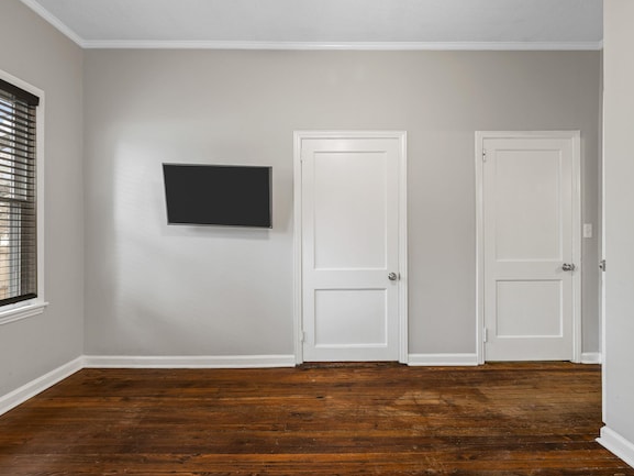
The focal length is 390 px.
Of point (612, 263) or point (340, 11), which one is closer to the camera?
point (612, 263)

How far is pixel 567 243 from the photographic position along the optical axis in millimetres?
3476

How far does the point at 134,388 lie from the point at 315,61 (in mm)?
3094

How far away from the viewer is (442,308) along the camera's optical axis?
3.49 meters

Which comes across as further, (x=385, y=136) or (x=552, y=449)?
(x=385, y=136)

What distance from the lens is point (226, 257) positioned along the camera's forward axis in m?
3.45

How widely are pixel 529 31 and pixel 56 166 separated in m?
4.01

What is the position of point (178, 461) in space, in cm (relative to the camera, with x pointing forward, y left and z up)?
(205, 73, -117)

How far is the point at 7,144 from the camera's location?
2.66 metres

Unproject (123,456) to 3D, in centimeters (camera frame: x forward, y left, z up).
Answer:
(210, 104, -117)

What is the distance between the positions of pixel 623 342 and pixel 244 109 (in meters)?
3.14

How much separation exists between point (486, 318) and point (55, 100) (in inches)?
159

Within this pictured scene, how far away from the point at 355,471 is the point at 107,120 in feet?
10.9

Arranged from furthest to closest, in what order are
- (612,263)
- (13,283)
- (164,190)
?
(164,190) → (13,283) → (612,263)

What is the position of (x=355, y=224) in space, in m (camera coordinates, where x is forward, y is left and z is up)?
(3.46, -0.34, 0.12)

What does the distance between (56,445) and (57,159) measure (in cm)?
211

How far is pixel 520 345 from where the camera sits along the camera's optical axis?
3.51 metres

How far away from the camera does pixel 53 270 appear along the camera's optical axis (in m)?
3.09

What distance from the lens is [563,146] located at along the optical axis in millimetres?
3480

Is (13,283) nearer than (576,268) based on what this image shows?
Yes

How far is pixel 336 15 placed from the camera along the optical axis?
9.76 feet

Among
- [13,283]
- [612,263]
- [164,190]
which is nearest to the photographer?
[612,263]

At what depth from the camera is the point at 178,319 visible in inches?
136
